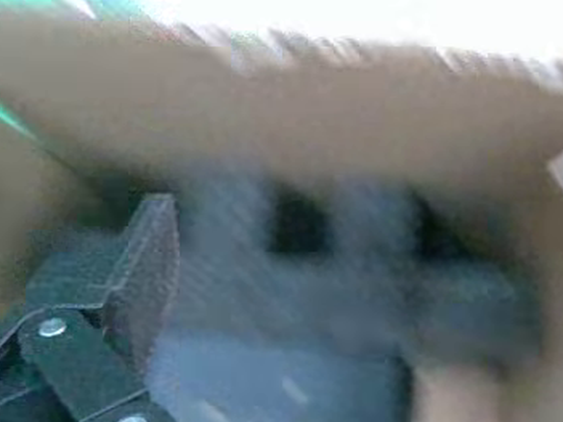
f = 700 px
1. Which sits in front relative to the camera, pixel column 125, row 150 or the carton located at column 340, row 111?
The carton located at column 340, row 111 is the nearer one.
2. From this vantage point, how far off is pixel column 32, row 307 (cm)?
11.5 cm or so.
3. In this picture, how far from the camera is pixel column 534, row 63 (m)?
It's about 0.215 m away.
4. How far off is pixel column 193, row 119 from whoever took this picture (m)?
It's roughly 0.273 m from the lens.
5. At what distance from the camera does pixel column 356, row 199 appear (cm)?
That's 32.1 cm.
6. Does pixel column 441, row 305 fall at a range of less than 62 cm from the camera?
Yep.
